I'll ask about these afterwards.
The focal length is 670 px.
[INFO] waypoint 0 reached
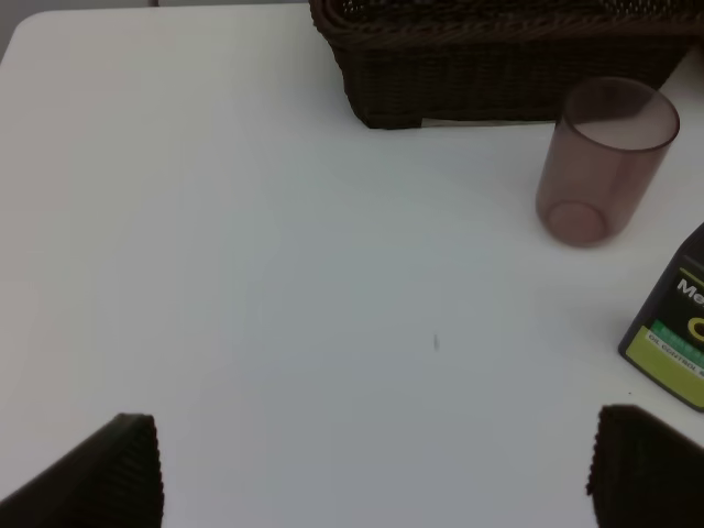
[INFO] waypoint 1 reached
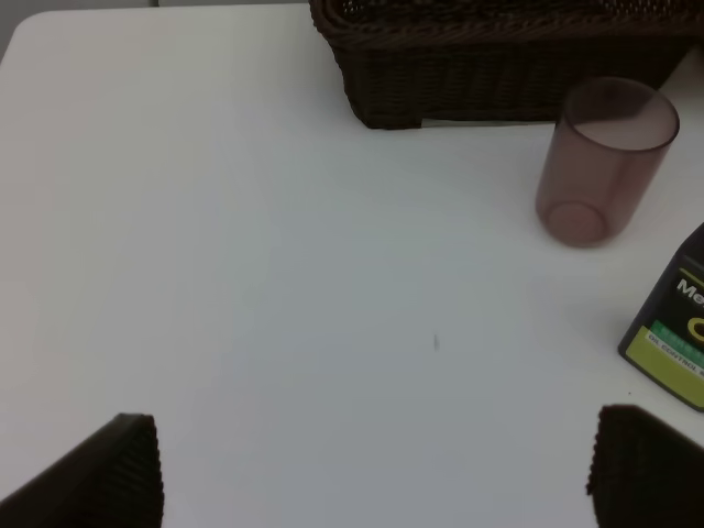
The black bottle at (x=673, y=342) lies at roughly 37.6cm from the camera.
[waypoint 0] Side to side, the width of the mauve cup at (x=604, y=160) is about 6.8cm.
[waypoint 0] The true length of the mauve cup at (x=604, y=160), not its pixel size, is 11.6cm.
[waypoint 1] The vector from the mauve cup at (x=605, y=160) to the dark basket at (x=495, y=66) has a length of 13.4cm.
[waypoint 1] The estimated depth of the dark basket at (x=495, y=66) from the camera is 50.4cm.
